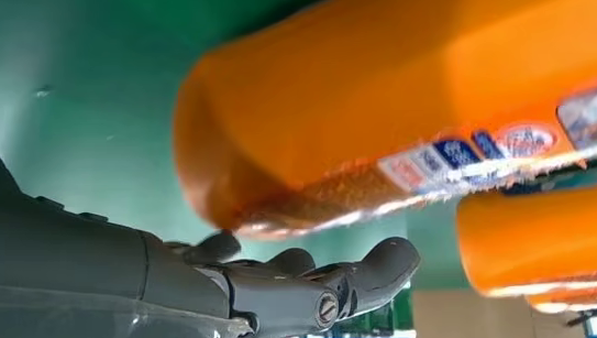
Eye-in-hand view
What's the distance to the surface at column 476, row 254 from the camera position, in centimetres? About 31.2 cm from the camera.
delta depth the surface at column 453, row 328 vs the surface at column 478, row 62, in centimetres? 65.2 cm farther.
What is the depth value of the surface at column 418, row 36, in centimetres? I'd estimate 13.0 cm.
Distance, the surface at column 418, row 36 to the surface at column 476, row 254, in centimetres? That's roughly 22.0 cm.
